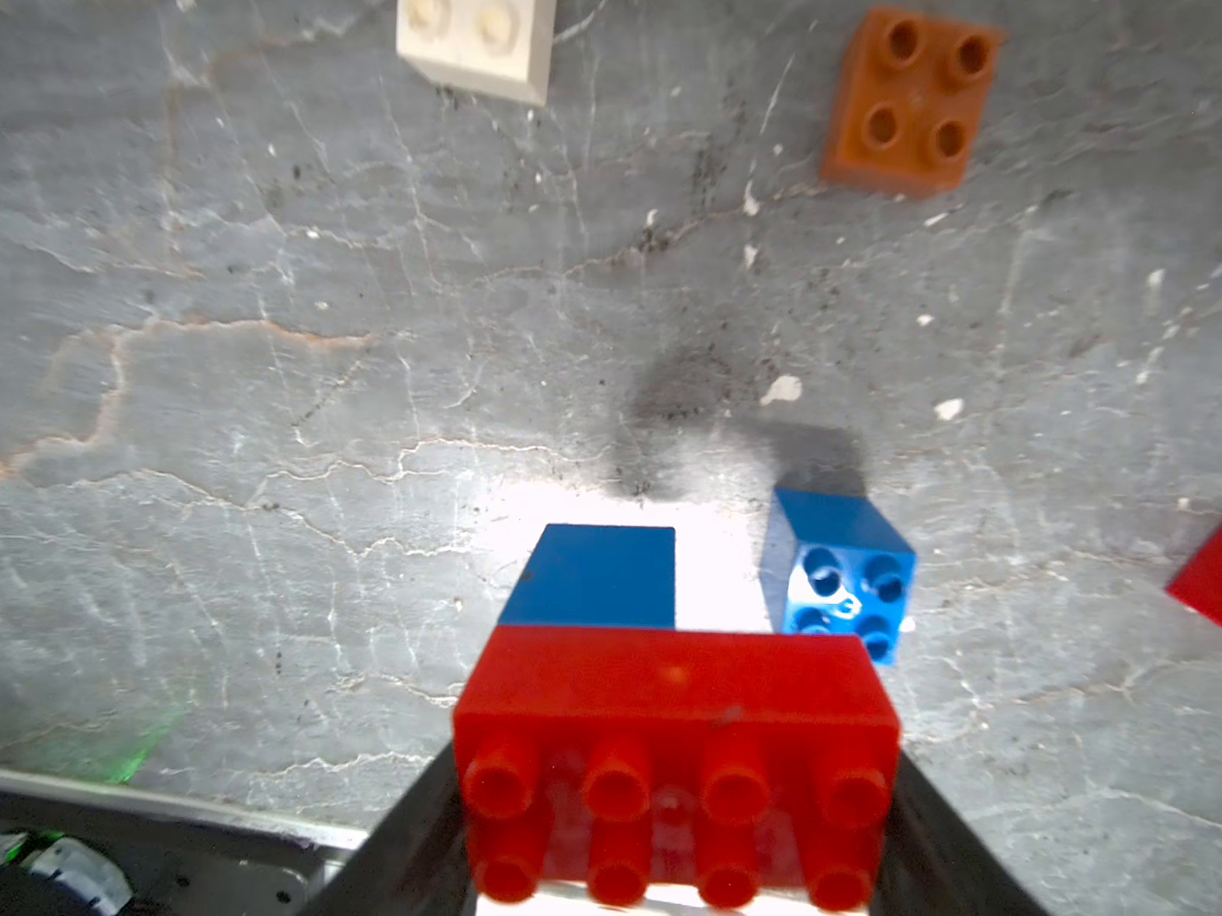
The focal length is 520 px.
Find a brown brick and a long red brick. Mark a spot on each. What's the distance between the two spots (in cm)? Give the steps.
Brown brick: at (908, 107), depth ~ 12.4 cm
Long red brick: at (676, 693), depth ~ 7.8 cm
Difference across the image ~ 12.3 cm
Depth difference = 12.4 - 7.8 = 4.6 cm
Distance = sqrt(difference across the image**2 + depth difference**2) = sqrt(12.3**2 + 4.6**2) = 13.1 cm
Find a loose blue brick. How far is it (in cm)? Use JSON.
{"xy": [842, 576], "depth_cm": 13.1}
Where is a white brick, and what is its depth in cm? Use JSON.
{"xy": [478, 33], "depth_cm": 12.0}
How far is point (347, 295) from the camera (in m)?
0.16
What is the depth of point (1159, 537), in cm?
17.2
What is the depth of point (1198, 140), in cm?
14.2
